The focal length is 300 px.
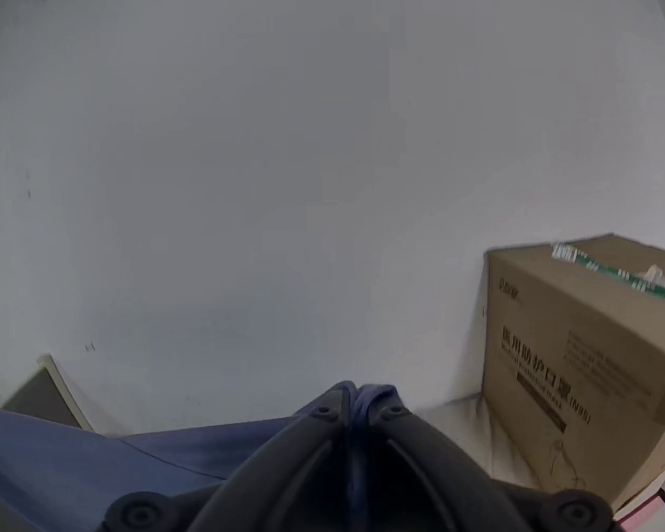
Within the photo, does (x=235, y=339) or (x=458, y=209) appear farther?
(x=235, y=339)

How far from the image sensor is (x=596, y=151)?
26.16 inches

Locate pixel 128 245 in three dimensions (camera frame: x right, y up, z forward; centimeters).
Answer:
(-54.5, 5.5, 69.2)

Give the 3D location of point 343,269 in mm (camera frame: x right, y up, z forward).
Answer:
(26, -8, 741)

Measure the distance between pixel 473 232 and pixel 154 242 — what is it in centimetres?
83.1

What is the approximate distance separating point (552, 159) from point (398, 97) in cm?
48.5

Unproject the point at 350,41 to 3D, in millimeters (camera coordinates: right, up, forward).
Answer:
(33, 531, 586)

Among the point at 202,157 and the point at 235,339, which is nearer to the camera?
the point at 202,157

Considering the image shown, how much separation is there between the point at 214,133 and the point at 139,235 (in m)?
0.33

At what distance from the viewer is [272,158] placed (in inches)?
25.98

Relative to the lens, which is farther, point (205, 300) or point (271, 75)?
point (205, 300)

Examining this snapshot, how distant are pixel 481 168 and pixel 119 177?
36.77 inches

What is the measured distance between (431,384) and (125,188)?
1.04m

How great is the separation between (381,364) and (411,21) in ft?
3.04

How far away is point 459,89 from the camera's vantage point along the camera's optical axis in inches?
24.52

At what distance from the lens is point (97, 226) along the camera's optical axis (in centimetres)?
67.1

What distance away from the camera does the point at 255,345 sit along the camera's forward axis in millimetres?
787

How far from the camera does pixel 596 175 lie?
689mm

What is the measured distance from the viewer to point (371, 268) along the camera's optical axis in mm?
745

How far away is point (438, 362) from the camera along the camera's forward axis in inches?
32.98

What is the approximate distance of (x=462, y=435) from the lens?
724mm
